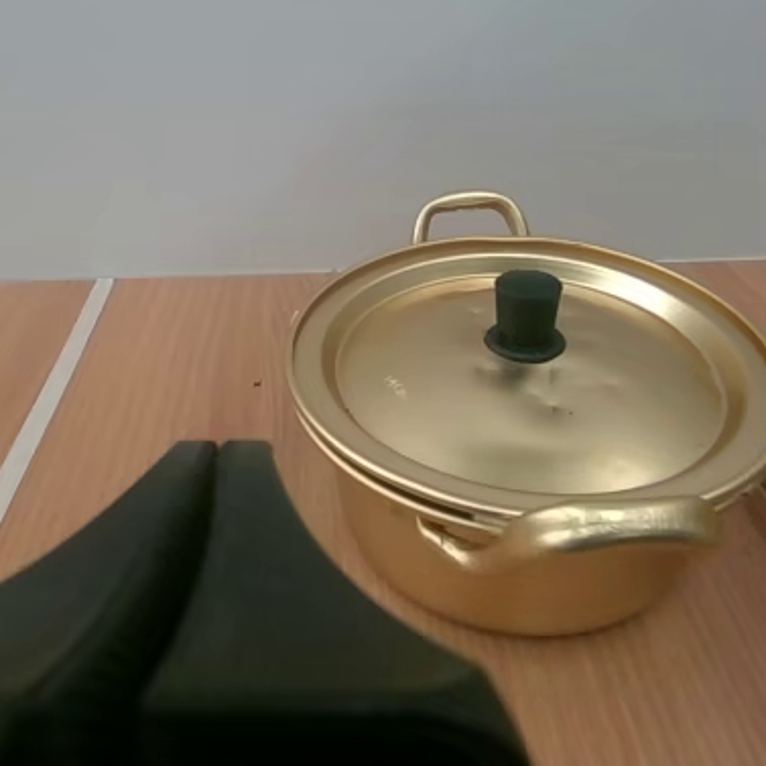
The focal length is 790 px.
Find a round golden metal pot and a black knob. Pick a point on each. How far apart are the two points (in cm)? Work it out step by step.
Round golden metal pot: at (533, 496), depth ~ 21.9 cm
Black knob: at (525, 338), depth ~ 26.9 cm
Offset in the image plane ~ 4.2 cm
Depth offset = 26.9 - 21.9 = 5.0 cm
Straight-line distance = sqrt(offset in the image plane**2 + depth offset**2) = sqrt(4.2**2 + 5.0**2) = 6.5 cm
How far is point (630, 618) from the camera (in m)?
0.266
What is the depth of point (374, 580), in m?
0.282
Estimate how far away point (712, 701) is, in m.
0.239
